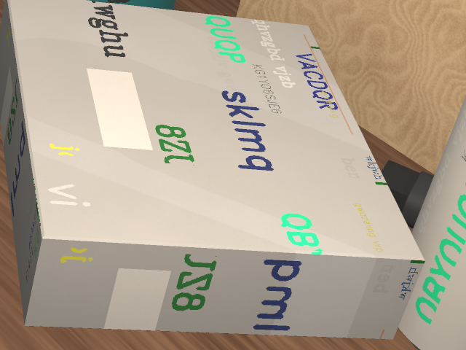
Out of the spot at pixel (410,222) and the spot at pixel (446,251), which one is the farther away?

spot at pixel (410,222)

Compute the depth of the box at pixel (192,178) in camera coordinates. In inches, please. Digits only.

19.2

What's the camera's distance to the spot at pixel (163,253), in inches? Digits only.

17.8

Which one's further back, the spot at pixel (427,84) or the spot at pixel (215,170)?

spot at pixel (427,84)

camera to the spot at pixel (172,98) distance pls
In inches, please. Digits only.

20.8

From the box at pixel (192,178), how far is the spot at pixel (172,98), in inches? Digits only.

2.1

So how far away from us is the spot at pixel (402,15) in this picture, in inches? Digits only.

23.4

